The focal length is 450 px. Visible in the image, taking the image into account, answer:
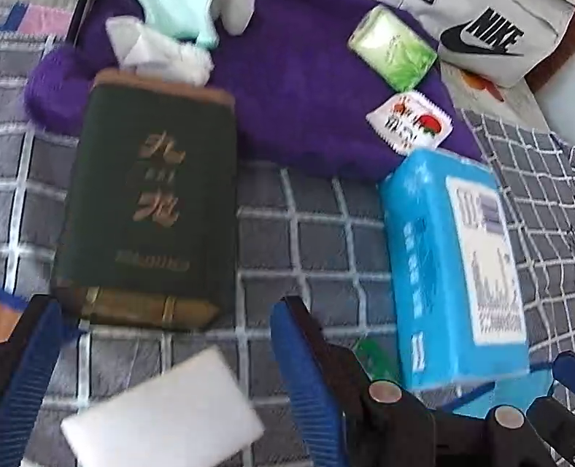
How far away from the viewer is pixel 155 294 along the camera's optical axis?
172 millimetres

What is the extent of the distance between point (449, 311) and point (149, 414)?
17.6 cm

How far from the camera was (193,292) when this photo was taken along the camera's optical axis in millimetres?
180

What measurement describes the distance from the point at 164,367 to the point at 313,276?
110 millimetres

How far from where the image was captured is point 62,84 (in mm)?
218

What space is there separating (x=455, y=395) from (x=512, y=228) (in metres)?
0.179

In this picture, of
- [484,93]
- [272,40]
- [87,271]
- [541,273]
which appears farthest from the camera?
[484,93]

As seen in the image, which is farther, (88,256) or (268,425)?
(268,425)

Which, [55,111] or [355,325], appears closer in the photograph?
[55,111]

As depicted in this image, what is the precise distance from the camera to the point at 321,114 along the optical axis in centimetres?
34.4

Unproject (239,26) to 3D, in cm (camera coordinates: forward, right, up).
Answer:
(33.3, -3.2, 16.5)

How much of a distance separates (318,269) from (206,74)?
15.1 centimetres

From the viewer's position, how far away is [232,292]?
191 mm

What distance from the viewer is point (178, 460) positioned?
0.566ft

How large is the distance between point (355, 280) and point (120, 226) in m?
0.173

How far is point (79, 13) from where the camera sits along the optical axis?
0.825 ft

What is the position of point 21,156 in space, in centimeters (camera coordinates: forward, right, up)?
(22.0, -15.0, 4.3)

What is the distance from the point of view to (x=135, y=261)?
173 mm

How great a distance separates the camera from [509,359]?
26.2 centimetres

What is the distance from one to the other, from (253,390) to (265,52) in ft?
0.851

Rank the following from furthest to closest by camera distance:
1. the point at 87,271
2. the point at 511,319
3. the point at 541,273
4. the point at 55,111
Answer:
the point at 541,273 > the point at 511,319 > the point at 55,111 > the point at 87,271

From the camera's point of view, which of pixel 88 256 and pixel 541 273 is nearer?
pixel 88 256

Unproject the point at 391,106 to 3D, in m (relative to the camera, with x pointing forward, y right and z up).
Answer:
(0.385, 0.097, 0.110)
